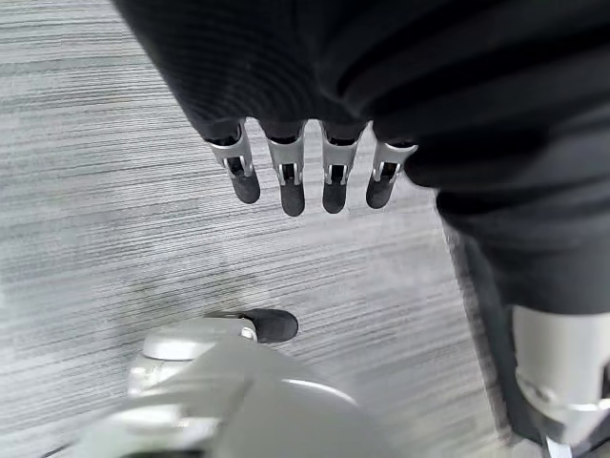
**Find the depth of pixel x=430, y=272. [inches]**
24.7

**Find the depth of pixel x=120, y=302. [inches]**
19.2

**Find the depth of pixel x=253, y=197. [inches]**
6.6

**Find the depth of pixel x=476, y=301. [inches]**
25.4

